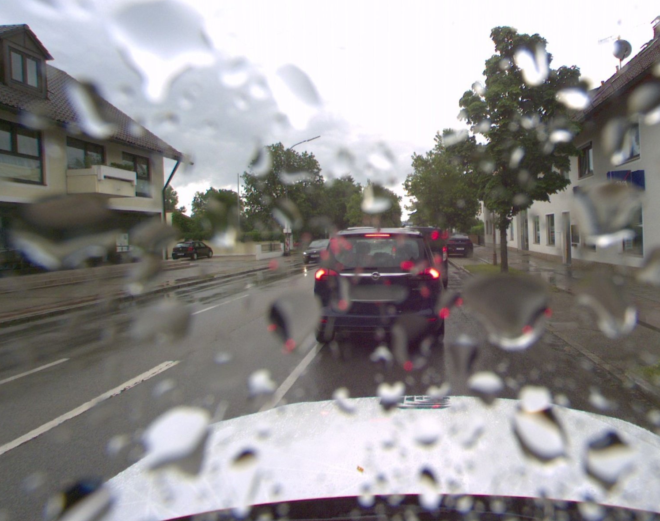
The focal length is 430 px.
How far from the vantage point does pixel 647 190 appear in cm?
1053

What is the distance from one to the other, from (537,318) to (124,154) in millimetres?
22375

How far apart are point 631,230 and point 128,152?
23.0 meters

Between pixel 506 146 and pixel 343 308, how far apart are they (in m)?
9.12

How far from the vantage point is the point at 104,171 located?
787 inches

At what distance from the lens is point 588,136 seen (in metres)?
14.5

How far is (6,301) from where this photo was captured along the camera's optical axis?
13.3 metres

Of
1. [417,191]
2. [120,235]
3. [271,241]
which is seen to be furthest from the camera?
[417,191]

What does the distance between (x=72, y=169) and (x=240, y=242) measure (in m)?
18.6

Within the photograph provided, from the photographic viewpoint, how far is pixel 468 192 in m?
37.7

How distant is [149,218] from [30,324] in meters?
16.9

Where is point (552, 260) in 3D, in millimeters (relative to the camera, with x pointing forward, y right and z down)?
(19975, 11297, 35)

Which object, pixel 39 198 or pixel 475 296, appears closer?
pixel 475 296

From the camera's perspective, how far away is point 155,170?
1015 inches

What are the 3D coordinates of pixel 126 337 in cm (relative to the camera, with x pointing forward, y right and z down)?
(776, -316, 119)

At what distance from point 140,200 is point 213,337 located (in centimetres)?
1966

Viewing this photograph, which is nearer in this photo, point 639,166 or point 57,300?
point 639,166

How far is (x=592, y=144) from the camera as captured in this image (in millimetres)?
14174

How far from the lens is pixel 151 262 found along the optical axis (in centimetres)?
2452

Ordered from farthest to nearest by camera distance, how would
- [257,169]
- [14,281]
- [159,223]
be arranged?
[257,169], [159,223], [14,281]

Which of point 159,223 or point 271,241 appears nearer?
point 159,223

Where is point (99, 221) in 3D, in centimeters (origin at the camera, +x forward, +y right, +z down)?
(2205, -1024, -184)

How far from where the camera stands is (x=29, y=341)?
8021 millimetres
